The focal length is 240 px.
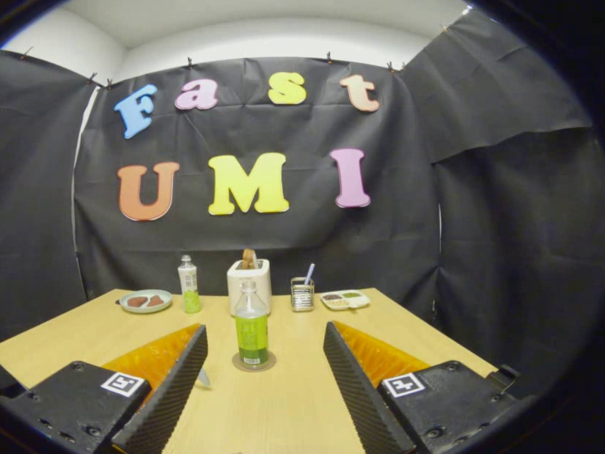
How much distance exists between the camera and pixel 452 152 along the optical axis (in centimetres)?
86.8

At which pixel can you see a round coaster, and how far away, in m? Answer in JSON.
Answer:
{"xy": [270, 363], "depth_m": 0.412}

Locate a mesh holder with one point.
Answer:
[301,294]

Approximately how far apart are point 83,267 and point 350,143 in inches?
59.33

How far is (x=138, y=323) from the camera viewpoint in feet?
1.696

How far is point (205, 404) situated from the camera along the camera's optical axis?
0.252 metres

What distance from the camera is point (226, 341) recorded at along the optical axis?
0.497 meters

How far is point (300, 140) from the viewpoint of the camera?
101.7 cm

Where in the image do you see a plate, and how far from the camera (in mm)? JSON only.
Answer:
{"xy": [146, 301], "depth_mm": 659}

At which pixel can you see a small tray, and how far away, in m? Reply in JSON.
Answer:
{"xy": [345, 299], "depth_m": 0.777}

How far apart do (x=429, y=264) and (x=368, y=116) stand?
883 millimetres

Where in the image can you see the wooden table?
(263, 411)

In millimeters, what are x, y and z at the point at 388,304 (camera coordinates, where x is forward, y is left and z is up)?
(740, -305, -298)

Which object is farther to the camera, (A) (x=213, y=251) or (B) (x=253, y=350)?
(A) (x=213, y=251)

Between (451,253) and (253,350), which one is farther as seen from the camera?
(451,253)

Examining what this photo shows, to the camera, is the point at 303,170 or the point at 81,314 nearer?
the point at 81,314

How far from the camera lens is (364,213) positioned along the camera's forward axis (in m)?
1.032

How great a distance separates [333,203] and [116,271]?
1.074 meters

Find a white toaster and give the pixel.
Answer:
(238,279)

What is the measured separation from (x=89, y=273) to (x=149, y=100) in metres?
1.104

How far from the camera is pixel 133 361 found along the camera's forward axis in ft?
0.244

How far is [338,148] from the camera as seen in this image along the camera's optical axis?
103.0cm

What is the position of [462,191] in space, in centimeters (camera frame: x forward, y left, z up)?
(86.3, -72.4, 18.2)
